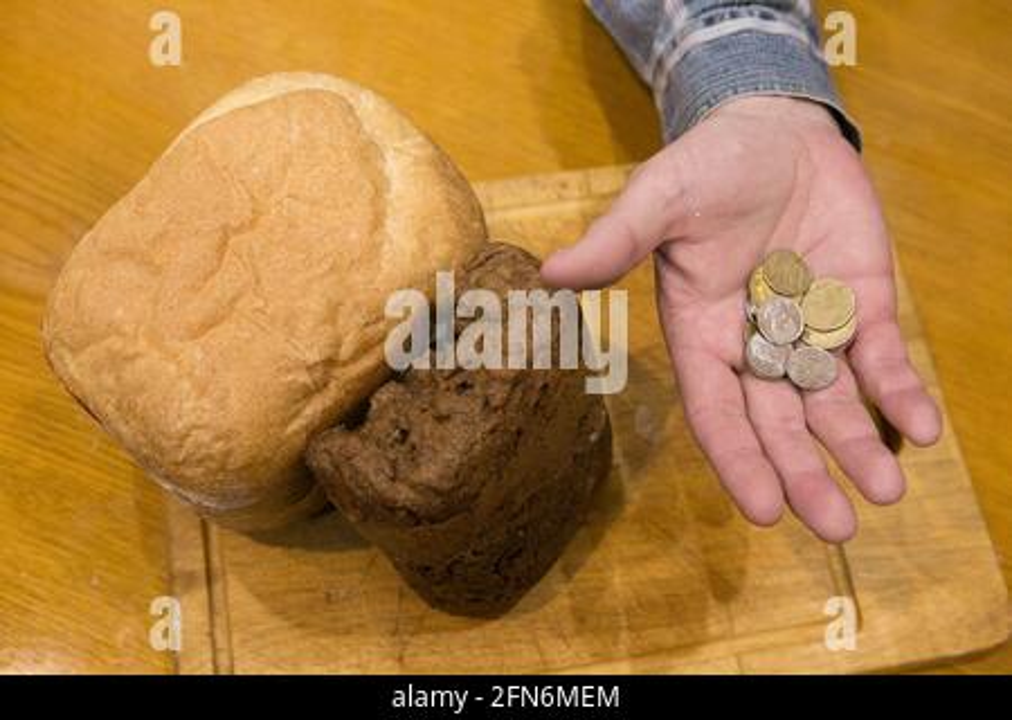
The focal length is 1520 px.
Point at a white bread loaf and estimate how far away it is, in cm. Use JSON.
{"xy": [255, 286], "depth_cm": 56.8}
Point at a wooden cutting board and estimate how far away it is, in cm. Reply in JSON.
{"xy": [624, 554], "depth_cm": 67.9}
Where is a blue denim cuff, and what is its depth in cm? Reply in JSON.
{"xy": [745, 77], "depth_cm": 67.5}
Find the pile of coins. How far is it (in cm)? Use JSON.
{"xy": [797, 322], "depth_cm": 61.1}
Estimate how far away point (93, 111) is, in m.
0.783
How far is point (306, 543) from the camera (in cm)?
68.1
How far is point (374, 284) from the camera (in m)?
0.575
